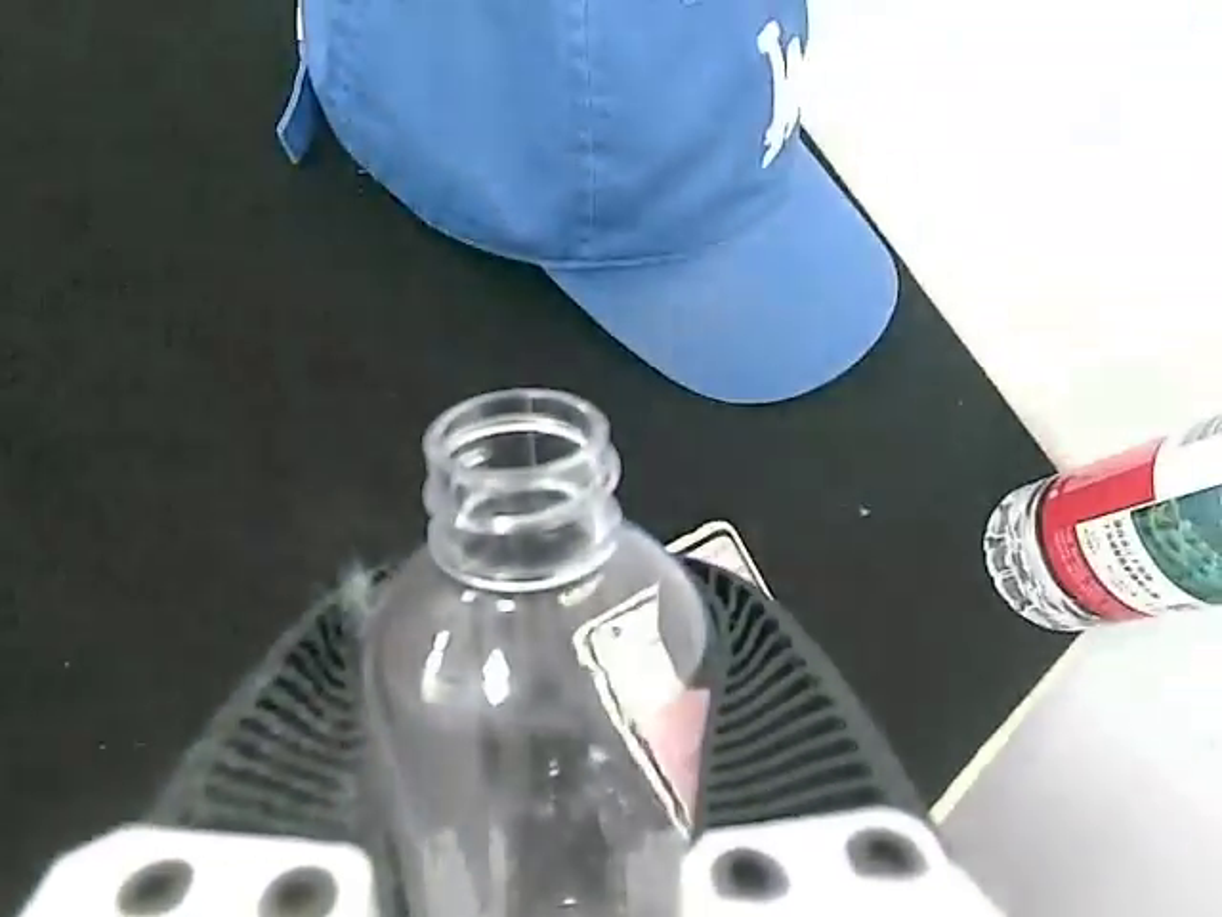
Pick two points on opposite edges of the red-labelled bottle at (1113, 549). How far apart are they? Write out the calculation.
Real size ~ 5.5 cm
Edges: (1097, 463), (1127, 619)
Apparent size = sqrt((1127 - 1097)**2 + (619 - 463)**2) = 159 px
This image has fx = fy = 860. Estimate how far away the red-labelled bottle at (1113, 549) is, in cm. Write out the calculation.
Distance from the camera = focal length * real size / apparent size = 860 * 5.5 / 159 = 29.7 cm
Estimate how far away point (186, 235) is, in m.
0.286
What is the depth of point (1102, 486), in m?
0.303
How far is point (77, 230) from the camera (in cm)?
27.6
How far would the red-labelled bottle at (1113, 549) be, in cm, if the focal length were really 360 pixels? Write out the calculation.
Distance from the camera = focal length * real size / apparent size = 360 * 5.5 / 159 = 12.5 cm
